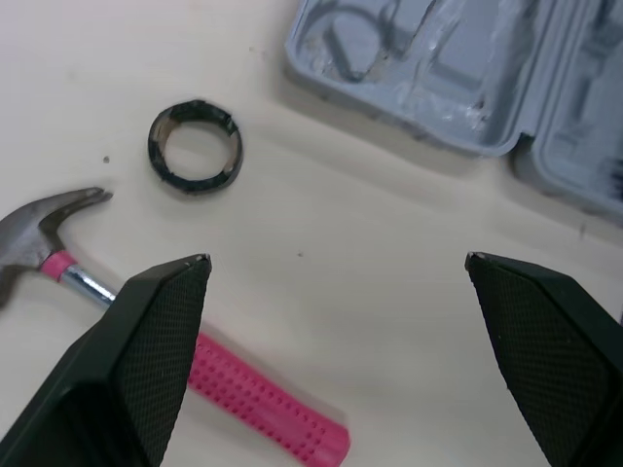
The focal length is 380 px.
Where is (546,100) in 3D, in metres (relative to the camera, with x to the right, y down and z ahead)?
(0.116, -0.065, 0.186)

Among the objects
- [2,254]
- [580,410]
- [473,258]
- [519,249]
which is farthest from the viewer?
[519,249]

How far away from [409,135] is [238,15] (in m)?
0.10

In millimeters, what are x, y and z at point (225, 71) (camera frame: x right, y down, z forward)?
(-42, -78, 184)

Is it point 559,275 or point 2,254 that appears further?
point 2,254

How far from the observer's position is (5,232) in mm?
158

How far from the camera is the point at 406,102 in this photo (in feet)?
0.60

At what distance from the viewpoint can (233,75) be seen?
0.603 ft

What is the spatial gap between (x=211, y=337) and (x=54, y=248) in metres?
0.08

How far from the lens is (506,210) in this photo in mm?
191

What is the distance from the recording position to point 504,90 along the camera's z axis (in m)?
0.19

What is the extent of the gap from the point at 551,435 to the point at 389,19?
18.1cm

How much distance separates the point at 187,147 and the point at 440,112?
0.12 meters

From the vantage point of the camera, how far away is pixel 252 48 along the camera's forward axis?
0.19 m

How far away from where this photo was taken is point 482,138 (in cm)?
18.4

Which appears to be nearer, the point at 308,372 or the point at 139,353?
the point at 139,353

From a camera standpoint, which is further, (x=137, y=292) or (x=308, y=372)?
(x=308, y=372)

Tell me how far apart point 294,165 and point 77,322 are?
12.0 cm

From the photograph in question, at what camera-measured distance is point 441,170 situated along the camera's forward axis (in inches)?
7.43

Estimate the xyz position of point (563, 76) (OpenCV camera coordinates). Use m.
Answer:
(0.124, -0.077, 0.186)

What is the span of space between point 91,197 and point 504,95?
7.93 inches

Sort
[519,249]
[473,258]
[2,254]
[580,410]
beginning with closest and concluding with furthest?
[580,410]
[473,258]
[2,254]
[519,249]

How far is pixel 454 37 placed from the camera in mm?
189
